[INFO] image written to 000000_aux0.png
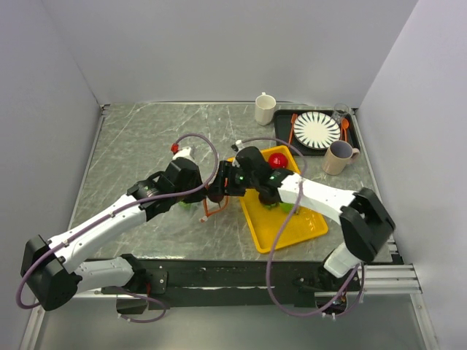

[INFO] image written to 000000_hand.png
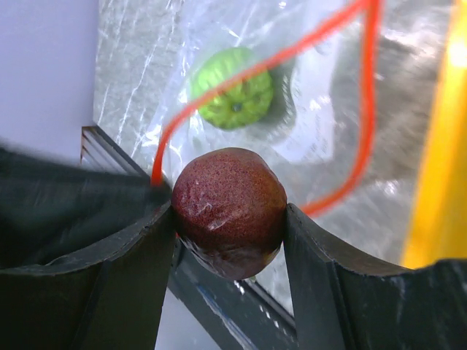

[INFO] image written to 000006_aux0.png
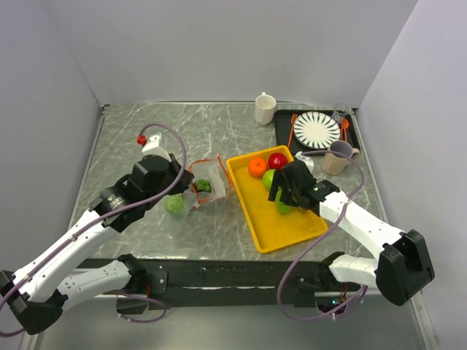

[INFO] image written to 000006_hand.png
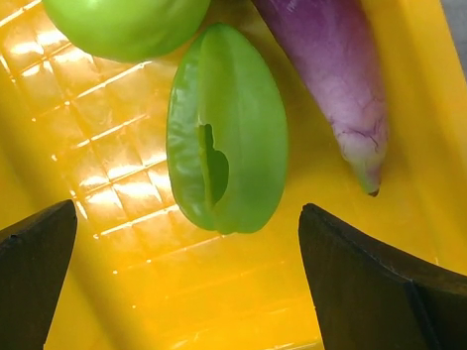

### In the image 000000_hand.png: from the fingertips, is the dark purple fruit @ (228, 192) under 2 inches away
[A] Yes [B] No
A

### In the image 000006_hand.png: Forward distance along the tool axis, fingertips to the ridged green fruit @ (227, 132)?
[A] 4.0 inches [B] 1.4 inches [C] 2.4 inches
B

